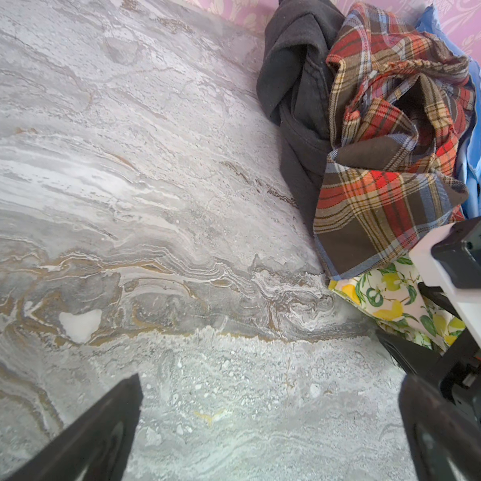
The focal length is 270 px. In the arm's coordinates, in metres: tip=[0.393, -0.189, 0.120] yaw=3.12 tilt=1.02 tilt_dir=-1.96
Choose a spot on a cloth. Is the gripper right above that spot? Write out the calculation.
Cloth: pixel (383, 293)
Spot straight below the gripper: (183, 385)
Gap right in the image ≈ 0.179 m
Gap up in the image ≈ 0.074 m
Image right, in the arm's axes = (cos(yaw), sin(yaw)) = (cos(3.12), sin(3.12)) = (-1.000, 0.022)
Image up, in the arm's axes = (-sin(yaw), cos(yaw)) = (-0.022, -1.000)
Move = gap right × image right + gap up × image up = 0.179 × (-1.000, 0.022) + 0.074 × (-0.022, -1.000) = (-0.181, -0.070) m
Goal = tip + move = (0.393, -0.189) + (-0.181, -0.070) = (0.212, -0.259) m
Distance to move = √((-0.181)² + (-0.070)²) = 0.194 m
Lined up (within 0.02 m)? 0.194 ≥ 0.02, so no
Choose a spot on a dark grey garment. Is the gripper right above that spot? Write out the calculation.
Dark grey garment: pixel (303, 99)
Spot straight below the gripper: (183, 385)
Gap right in the image ≈ 0.059 m
Gap up in the image ≈ 0.214 m
Image right, in the arm's axes = (cos(yaw), sin(yaw)) = (cos(3.12), sin(3.12)) = (-1.000, 0.022)
Image up, in the arm's axes = (-sin(yaw), cos(yaw)) = (-0.022, -1.000)
Move = gap right × image right + gap up × image up = 0.059 × (-1.000, 0.022) + 0.214 × (-0.022, -1.000) = (-0.064, -0.213) m
Goal = tip + move = (0.393, -0.189) + (-0.064, -0.213) = (0.329, -0.402) m
Distance to move = √((-0.064)² + (-0.213)²) = 0.222 m
Lined up (within 0.02 m)? 0.222 ≥ 0.02, so no
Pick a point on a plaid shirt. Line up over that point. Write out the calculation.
Plaid shirt: pixel (402, 95)
Spot straight below the gripper: (183, 385)
Gap right in the image ≈ 0.162 m
Gap up in the image ≈ 0.247 m
Image right, in the arm's axes = (cos(yaw), sin(yaw)) = (cos(3.12), sin(3.12)) = (-1.000, 0.022)
Image up, in the arm's axes = (-sin(yaw), cos(yaw)) = (-0.022, -1.000)
Move = gap right × image right + gap up × image up = 0.162 × (-1.000, 0.022) + 0.247 × (-0.022, -1.000) = (-0.167, -0.243) m
Goal = tip + move = (0.393, -0.189) + (-0.167, -0.243) = (0.226, -0.432) m
Distance to move = √((-0.167)² + (-0.243)²) = 0.295 m
Lined up already (within 0.02 m)? 0.295 ≥ 0.02, so no
